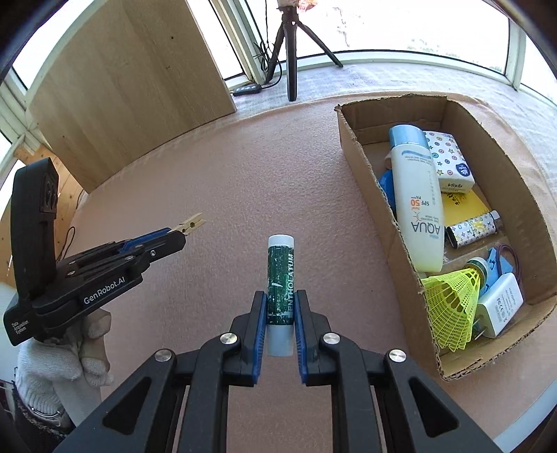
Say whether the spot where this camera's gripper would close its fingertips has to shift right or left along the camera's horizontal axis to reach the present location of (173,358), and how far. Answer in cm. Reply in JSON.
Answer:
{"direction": "left", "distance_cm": 3.9}

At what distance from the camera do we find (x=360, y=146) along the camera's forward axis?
0.155 metres

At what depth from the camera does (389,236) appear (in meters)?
0.145

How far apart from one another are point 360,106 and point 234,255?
0.213m

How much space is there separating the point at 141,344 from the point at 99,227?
0.313m

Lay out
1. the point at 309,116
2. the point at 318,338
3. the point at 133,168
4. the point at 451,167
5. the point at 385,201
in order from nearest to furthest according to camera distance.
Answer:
the point at 318,338, the point at 385,201, the point at 451,167, the point at 309,116, the point at 133,168

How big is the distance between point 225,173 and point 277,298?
0.733ft

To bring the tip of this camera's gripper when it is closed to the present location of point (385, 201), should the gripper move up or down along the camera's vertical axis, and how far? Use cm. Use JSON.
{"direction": "up", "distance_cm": 6.4}

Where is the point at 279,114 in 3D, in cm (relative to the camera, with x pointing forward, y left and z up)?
(31.1, 0.0, 21.0)

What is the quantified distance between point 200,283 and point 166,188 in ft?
0.634

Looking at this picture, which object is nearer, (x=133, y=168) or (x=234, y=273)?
(x=234, y=273)

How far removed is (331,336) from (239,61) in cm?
55.5

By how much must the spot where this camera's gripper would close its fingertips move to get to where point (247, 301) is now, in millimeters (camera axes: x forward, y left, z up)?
(69, 32, -20)

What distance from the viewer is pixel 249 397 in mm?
158

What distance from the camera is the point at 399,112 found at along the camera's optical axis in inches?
7.53

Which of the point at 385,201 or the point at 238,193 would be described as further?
the point at 238,193

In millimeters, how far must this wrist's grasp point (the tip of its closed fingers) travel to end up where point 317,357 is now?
61

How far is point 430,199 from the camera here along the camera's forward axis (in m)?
0.141

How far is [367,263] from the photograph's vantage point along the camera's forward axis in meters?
0.182

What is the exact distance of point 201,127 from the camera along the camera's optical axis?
374mm

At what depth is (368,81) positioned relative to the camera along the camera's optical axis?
307 millimetres

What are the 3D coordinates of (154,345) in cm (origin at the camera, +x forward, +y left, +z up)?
(20.5, 15.0, -12.4)

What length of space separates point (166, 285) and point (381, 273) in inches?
9.35

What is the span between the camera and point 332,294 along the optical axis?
0.180 m

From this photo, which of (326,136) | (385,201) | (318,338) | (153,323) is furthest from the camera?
(326,136)

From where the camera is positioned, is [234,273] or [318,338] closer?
[318,338]

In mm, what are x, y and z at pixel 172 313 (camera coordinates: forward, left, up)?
(216, 122, -82)
